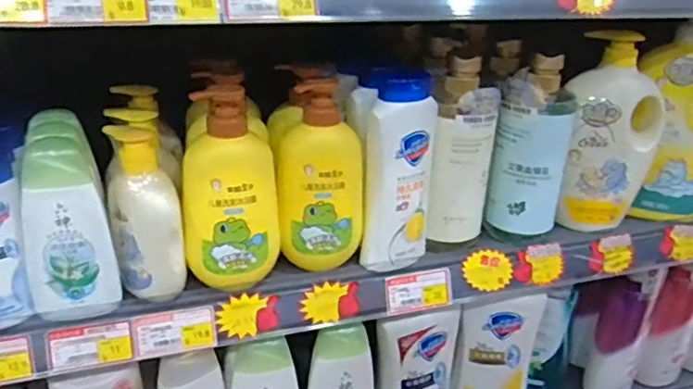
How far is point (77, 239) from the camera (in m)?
0.491
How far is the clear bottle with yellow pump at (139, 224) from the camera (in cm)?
53.6
